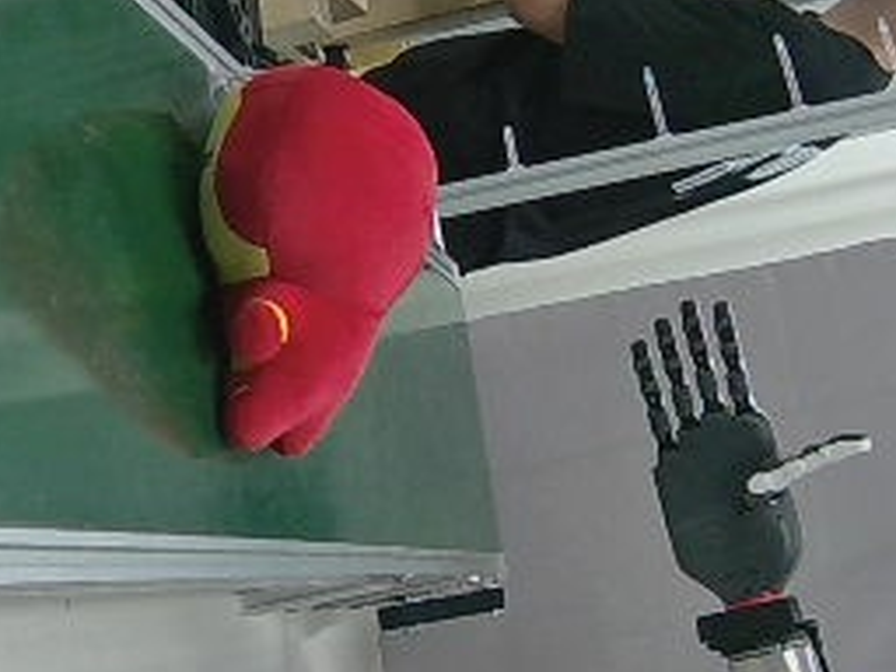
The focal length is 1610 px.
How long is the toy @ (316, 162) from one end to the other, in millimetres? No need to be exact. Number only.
191
